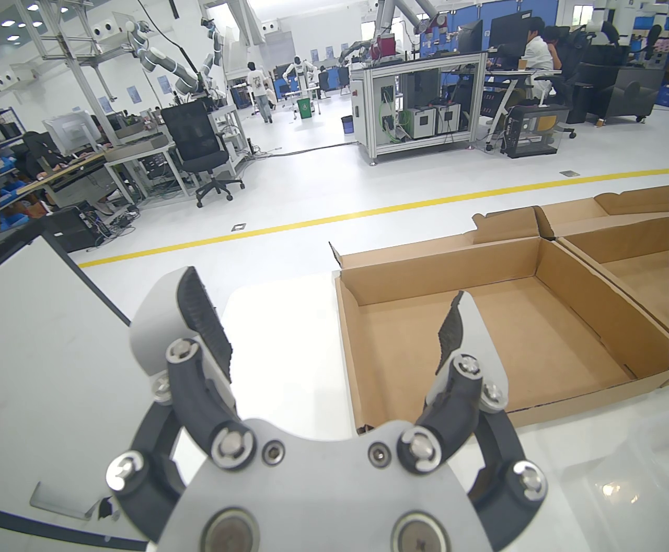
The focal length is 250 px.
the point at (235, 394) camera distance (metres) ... 0.3
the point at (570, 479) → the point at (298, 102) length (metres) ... 6.5
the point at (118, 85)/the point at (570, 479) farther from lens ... point at (118, 85)
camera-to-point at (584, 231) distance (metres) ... 0.3
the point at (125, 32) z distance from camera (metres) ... 2.8
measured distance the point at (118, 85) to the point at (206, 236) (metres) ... 3.7
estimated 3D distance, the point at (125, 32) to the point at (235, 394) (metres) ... 4.7
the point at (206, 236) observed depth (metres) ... 2.3
